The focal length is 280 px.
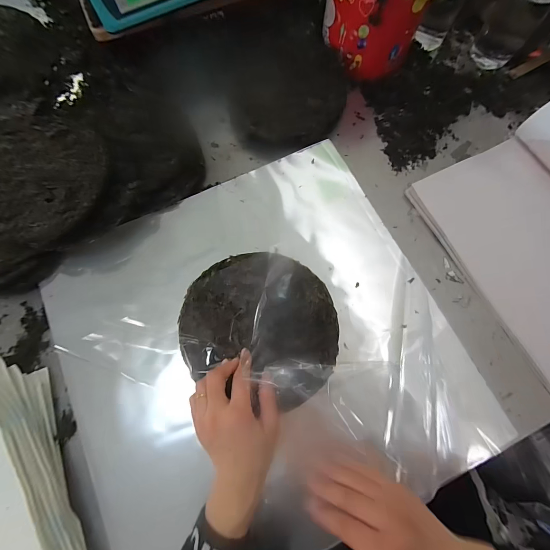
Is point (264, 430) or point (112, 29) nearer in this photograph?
point (264, 430)

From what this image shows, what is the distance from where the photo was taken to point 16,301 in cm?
42.5

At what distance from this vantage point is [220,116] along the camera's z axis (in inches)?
19.66

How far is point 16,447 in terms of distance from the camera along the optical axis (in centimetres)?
33.1

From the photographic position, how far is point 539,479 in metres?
0.669

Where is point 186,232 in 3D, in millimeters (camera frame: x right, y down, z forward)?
(-139, -67, 448)

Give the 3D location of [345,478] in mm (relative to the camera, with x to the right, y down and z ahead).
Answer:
(72, 211, 294)

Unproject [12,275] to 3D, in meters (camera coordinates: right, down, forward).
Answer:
(-0.364, 0.000, 0.394)

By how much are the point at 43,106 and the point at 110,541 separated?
674 mm

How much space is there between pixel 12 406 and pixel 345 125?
0.631m

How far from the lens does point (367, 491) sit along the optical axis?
0.923ft

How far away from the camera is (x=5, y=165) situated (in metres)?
0.390

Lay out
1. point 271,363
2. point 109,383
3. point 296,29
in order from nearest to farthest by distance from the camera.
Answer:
1. point 271,363
2. point 109,383
3. point 296,29

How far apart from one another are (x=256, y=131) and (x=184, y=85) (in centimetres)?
17.1

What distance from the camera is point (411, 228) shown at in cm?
45.0

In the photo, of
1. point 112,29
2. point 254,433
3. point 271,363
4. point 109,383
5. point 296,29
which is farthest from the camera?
point 296,29

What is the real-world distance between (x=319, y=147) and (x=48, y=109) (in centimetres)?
48.5

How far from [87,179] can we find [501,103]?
2.267ft

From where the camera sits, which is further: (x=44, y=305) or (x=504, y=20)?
(x=504, y=20)

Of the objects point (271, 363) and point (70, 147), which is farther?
point (70, 147)

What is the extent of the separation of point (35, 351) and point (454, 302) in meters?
0.609

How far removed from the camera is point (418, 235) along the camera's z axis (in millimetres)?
448

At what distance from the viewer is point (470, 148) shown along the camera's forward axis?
487mm
